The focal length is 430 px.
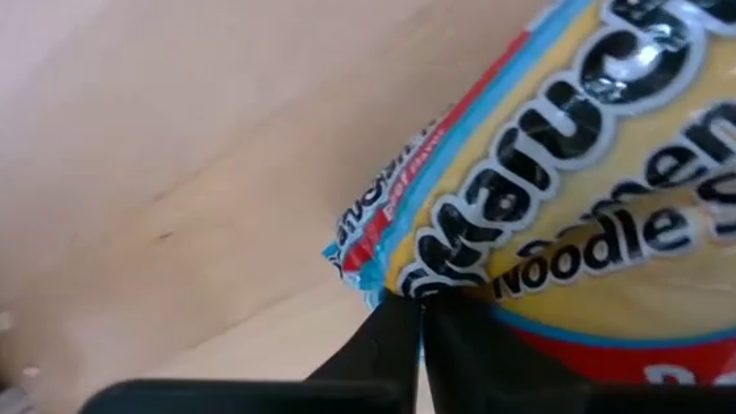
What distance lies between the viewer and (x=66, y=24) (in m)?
0.123

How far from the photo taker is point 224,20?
0.112 meters

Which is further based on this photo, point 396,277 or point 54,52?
point 54,52

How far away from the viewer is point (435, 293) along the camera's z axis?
0.298 ft

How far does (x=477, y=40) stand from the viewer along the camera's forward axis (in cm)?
9.9

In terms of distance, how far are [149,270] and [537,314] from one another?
126 mm

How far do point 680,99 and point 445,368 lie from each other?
58 mm

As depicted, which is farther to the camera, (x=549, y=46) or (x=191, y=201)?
(x=191, y=201)

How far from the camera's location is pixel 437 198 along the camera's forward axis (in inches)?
3.31

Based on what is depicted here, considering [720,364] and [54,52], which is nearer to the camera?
[720,364]

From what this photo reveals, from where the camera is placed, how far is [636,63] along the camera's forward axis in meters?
0.063

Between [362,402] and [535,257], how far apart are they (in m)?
0.060

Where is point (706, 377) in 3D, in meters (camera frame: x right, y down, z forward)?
(0.058, 0.029, 0.070)

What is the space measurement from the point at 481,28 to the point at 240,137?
0.070 metres

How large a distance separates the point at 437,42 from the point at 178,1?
0.069 metres

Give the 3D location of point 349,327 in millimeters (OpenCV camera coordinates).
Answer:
(-6, 38, 134)

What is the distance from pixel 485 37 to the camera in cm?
9.9

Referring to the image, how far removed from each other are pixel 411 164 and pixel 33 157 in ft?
0.427

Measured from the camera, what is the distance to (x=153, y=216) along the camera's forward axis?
0.454 feet

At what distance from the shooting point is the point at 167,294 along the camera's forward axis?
0.486ft

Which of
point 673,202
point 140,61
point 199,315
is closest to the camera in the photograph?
point 673,202

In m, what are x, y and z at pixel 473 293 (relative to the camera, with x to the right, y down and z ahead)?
(0.023, 0.019, 0.092)

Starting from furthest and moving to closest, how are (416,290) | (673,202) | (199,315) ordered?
1. (199,315)
2. (416,290)
3. (673,202)
